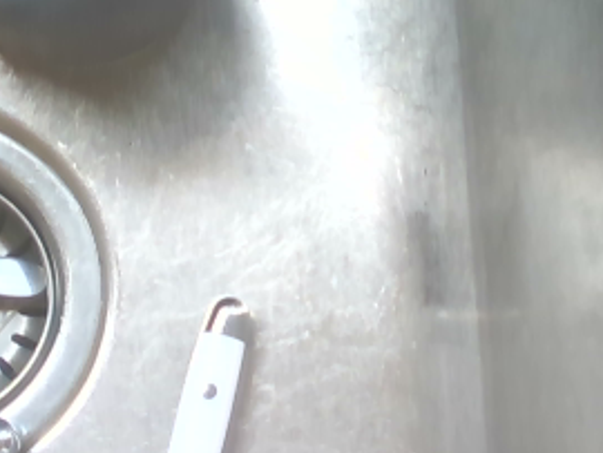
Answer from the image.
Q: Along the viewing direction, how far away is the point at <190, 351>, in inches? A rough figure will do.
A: 16 in or so.
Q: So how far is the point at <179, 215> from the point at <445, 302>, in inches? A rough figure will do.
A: Roughly 3 in in a straight line.
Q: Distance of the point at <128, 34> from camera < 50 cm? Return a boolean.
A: true
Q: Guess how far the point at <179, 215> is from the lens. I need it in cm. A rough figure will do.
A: 41 cm or so.
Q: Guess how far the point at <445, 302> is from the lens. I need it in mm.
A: I'd estimate 403 mm.
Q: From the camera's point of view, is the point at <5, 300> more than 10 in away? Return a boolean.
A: true
